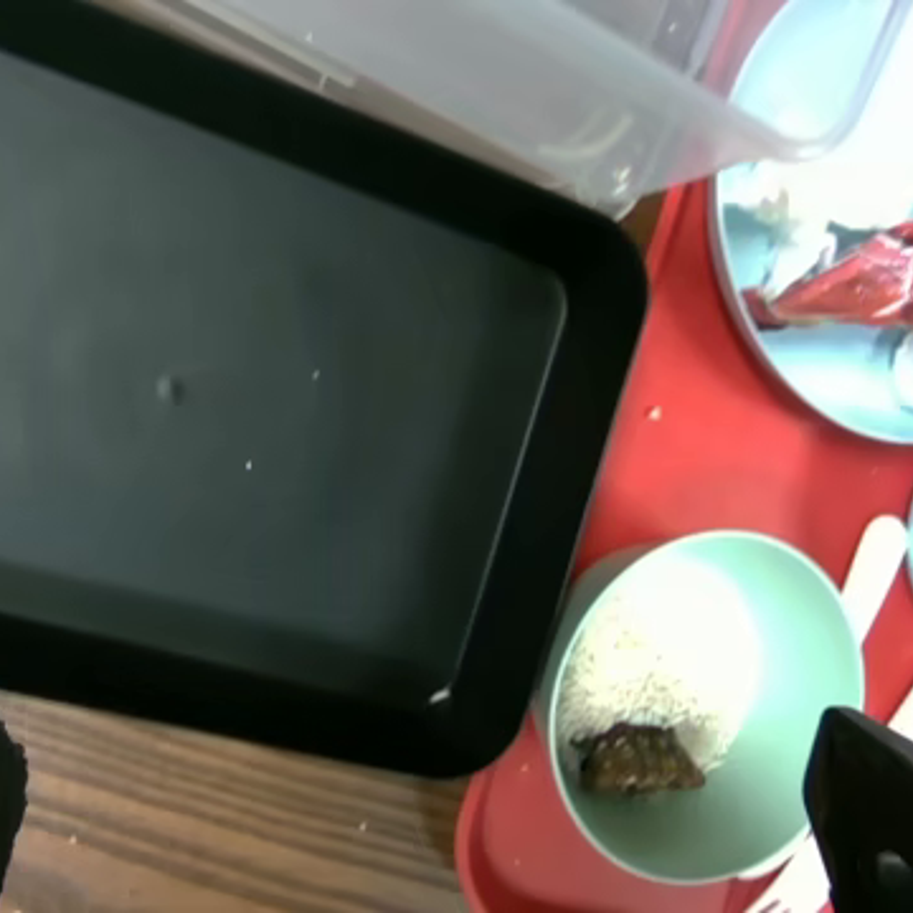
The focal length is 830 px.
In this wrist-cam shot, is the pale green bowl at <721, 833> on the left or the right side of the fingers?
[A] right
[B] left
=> A
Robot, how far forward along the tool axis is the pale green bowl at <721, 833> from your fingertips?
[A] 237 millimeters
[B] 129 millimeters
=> B
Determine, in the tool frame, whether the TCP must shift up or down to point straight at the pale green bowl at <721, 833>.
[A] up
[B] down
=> B
